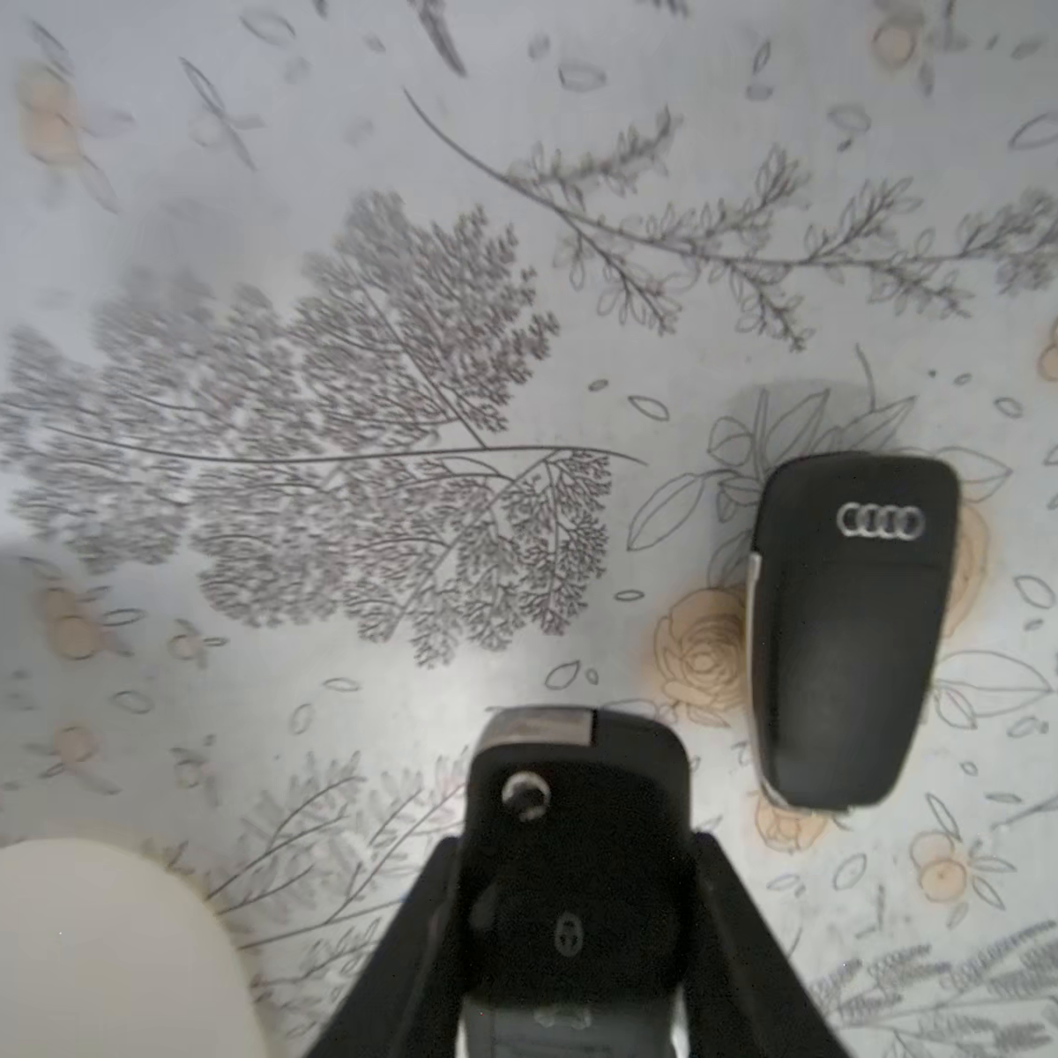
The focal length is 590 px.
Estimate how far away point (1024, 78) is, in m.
0.112
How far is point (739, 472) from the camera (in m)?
0.124
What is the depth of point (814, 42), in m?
0.112
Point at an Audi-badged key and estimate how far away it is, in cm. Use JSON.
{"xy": [850, 563], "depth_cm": 10.6}
